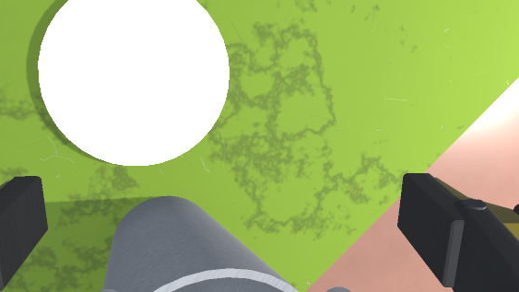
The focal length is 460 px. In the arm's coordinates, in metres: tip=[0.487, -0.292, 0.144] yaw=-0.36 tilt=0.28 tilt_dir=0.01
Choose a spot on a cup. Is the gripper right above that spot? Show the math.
Cup: pixel (186, 254)
Spot straight below the gripper: (163, 129)
Gap right in the picture ≈ -0.006 m, ignoring height (the point only appears right of the landing spot because of the viewpoint)
Gap up in the picture ≈ -0.028 m
Picture right, in the arm's axes = (cos(yaw), sin(yaw)) = (cos(-0.36), sin(-0.36)) = (0.936, -0.352)
Picture up, in the arm's axes = (-sin(yaw), cos(yaw)) = (0.352, 0.936)
Move = gap right * picture right + gap up * picture up = -0.006 * (0.936, -0.352) + (-0.028) * (0.352, 0.936) = (-0.015, -0.024) m
New position = tip + move = (0.487, -0.292) + (-0.015, -0.024) = (0.472, -0.316) m
Distance to move = sqrt((-0.015)^2 + (-0.024)^2) = 0.028 m
Lined up (within 0.02 m)? 0.028 >= 0.02, so no
